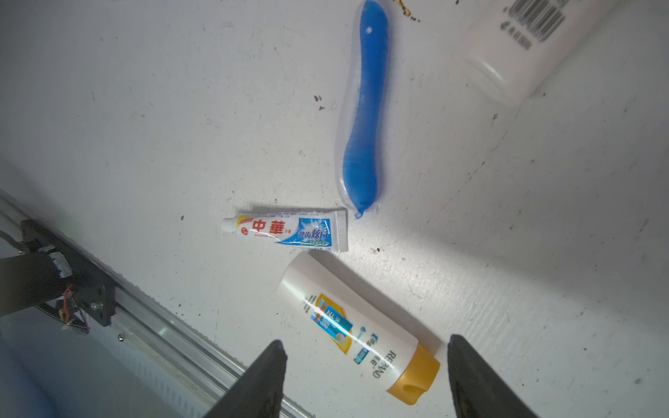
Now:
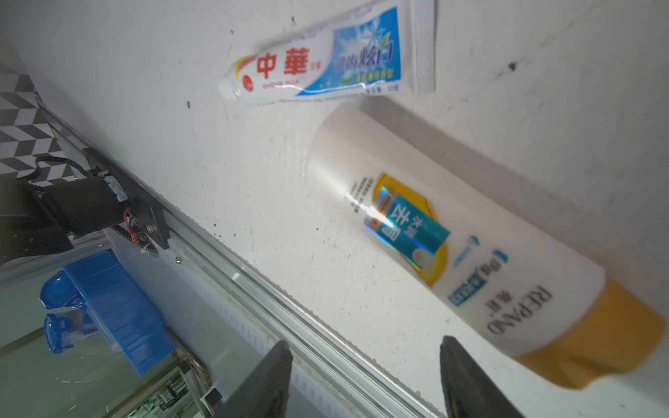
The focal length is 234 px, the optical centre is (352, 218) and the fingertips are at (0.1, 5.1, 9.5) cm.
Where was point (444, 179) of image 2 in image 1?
[351, 296]
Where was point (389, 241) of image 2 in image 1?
[324, 328]
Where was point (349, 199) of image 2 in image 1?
[305, 302]
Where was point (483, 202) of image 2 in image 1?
[368, 308]
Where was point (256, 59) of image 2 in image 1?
[253, 221]
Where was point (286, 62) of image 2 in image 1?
[271, 227]
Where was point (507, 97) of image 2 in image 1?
[378, 260]
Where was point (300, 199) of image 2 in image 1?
[267, 292]
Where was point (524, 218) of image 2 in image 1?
[389, 315]
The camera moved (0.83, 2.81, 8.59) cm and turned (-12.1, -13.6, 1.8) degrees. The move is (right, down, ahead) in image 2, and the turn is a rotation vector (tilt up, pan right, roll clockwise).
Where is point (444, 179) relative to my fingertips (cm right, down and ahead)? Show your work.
In image 1: (351, 296)
Lens distortion: small, but non-square pixels can throw off triangulation
Estimated depth ≈ 7.9 cm
Right of the camera = (x − centre x) × depth / focal length = (444 − 352) × 7.9 / 234 = 3.1 cm
Down from the camera = (y − centre y) × depth / focal length = (179 − 218) × 7.9 / 234 = -1.3 cm
Offset = (right, down, depth) − fingertips = (3.1, -1.3, 7.9) − (0.1, 5.1, 9.5) = (3.0, -6.4, -1.6) cm
Between the fingers? no
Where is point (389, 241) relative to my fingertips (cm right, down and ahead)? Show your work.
In image 1: (324, 328)
Lens distortion: small, but non-square pixels can throw off triangulation
Estimated depth ≈ 8.7 cm
Right of the camera = (x − centre x) × depth / focal length = (389 − 352) × 8.7 / 234 = 1.4 cm
Down from the camera = (y − centre y) × depth / focal length = (241 − 218) × 8.7 / 234 = 0.9 cm
Offset = (right, down, depth) − fingertips = (1.4, 0.9, 8.7) − (0.1, 5.1, 9.5) = (1.3, -4.2, -0.8) cm
Between the fingers? no
